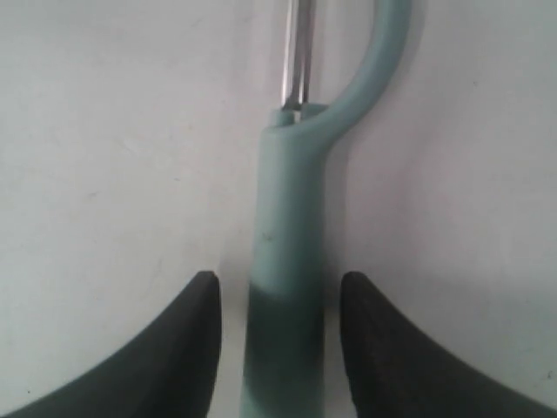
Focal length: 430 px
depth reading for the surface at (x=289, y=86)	0.117 metres
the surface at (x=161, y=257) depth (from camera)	0.128 metres
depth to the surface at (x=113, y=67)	0.116 metres
